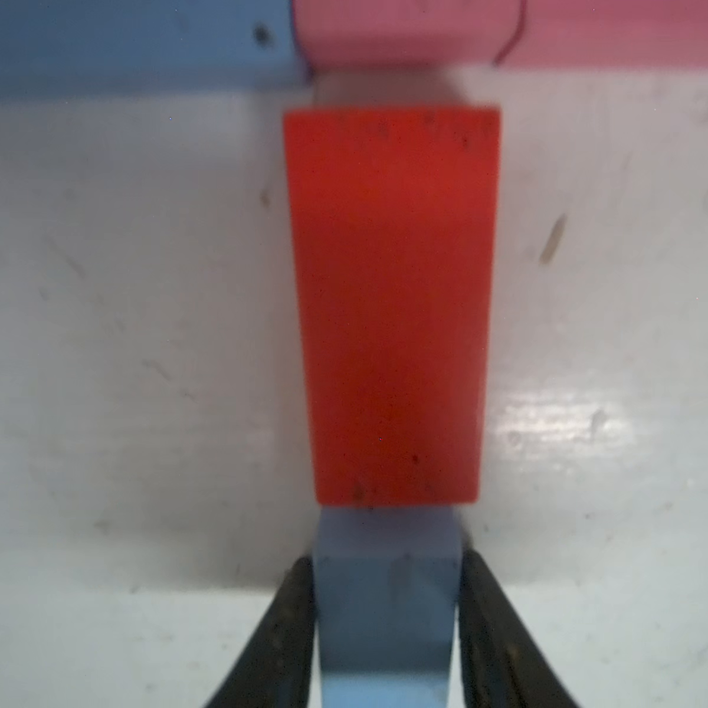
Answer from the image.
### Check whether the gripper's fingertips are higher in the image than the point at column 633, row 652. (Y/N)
Y

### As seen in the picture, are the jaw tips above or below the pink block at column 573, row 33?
below

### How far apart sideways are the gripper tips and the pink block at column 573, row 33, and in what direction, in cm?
right by 2.4 cm

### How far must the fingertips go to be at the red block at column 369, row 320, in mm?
66 mm

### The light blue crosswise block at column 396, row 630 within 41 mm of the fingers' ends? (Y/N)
Y

